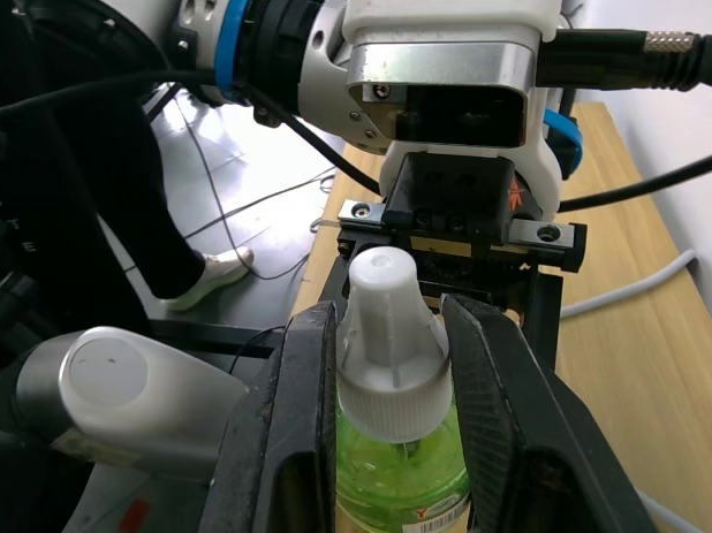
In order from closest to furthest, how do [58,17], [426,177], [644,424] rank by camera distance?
[426,177]
[58,17]
[644,424]

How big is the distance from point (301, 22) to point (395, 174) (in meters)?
0.093

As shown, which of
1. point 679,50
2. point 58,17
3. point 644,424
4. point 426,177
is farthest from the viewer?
point 644,424

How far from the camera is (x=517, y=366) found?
0.227ft

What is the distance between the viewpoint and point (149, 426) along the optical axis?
317 millimetres

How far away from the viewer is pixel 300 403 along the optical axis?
0.065 meters

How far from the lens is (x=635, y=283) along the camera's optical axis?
32.1 cm

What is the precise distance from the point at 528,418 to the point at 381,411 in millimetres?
43

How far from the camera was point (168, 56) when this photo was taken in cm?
21.4

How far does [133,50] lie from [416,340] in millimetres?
198

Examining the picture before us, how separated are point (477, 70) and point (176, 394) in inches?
12.63

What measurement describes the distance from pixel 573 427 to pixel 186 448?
1.111 feet

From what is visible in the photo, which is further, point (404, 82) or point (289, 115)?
point (289, 115)

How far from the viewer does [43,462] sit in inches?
12.33

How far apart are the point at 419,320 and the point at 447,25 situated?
6.0 cm

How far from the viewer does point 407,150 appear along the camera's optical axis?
0.142 m

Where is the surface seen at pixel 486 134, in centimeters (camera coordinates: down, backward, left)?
(-3.3, -11.2, -3.2)

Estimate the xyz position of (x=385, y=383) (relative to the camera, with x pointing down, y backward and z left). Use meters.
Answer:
(0.024, -0.094, -0.006)

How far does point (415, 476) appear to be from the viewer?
11.7 centimetres

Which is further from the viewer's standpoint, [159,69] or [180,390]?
[180,390]

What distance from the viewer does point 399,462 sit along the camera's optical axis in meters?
0.117

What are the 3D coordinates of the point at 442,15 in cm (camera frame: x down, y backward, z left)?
(-5.0, -8.9, -1.7)

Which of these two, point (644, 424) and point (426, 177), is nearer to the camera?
point (426, 177)
